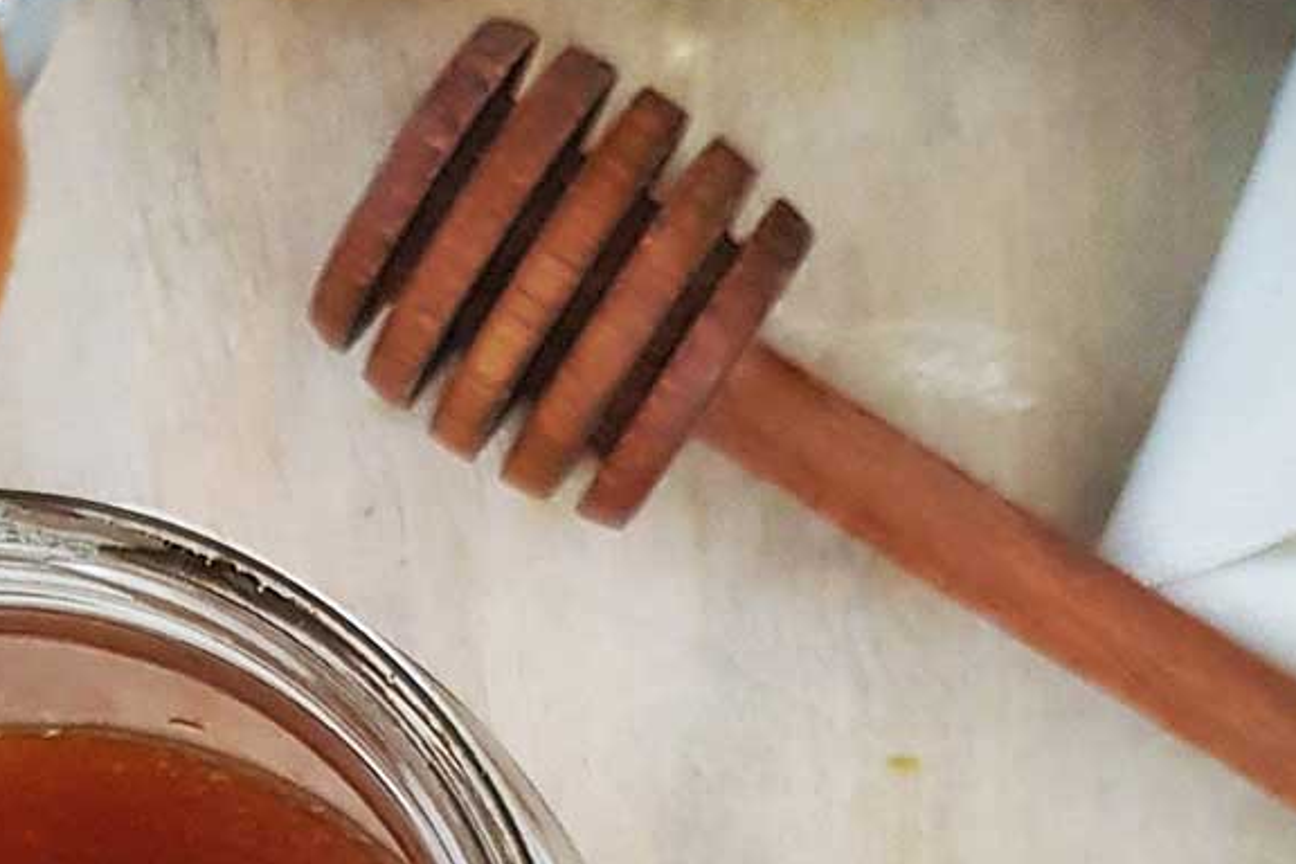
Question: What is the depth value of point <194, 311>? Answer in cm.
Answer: 36.3 centimetres

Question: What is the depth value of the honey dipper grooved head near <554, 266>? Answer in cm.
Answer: 34.0 centimetres

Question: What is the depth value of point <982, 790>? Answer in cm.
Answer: 35.9 centimetres

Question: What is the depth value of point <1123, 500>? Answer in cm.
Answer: 35.5 centimetres

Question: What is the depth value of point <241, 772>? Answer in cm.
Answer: 34.5 centimetres

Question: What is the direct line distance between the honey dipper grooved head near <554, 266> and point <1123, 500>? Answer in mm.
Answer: 46 millimetres

